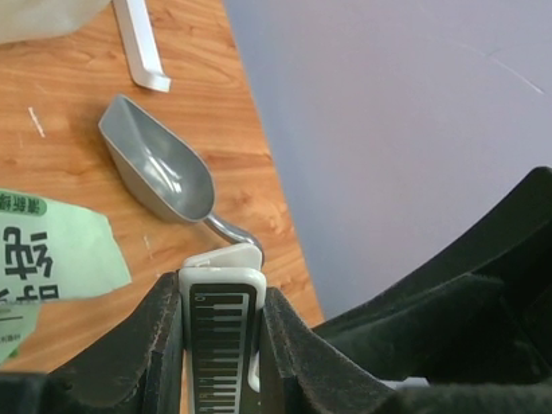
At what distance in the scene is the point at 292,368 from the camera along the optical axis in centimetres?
8.6

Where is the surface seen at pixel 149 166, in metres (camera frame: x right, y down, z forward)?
(-0.123, -0.040, 0.503)

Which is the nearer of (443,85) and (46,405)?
(46,405)

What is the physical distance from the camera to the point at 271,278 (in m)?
0.650

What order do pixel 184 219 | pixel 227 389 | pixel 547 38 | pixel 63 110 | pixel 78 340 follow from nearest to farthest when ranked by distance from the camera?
1. pixel 227 389
2. pixel 78 340
3. pixel 63 110
4. pixel 184 219
5. pixel 547 38

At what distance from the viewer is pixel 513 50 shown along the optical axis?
0.657m

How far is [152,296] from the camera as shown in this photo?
0.416 ft

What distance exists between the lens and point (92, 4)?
37.9 centimetres

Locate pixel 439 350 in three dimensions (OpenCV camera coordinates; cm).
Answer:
(6.4, 5.6, 20.9)

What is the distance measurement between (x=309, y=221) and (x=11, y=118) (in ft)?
1.589

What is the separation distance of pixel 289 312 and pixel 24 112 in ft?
1.202

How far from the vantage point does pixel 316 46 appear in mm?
767

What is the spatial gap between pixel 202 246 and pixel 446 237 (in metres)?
0.339

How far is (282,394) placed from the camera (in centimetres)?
8.3

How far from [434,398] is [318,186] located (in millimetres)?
752

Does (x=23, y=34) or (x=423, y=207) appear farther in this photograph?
(x=423, y=207)

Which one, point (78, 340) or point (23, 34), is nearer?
point (23, 34)

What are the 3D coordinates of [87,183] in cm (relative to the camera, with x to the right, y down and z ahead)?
(-16.2, -2.0, 44.1)

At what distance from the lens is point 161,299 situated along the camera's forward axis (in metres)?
0.123

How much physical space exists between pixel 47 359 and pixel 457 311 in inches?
11.42

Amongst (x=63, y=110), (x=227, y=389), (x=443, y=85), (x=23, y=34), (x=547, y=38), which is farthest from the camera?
(x=443, y=85)

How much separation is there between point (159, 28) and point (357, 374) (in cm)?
58.5

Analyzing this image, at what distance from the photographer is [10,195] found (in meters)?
0.247
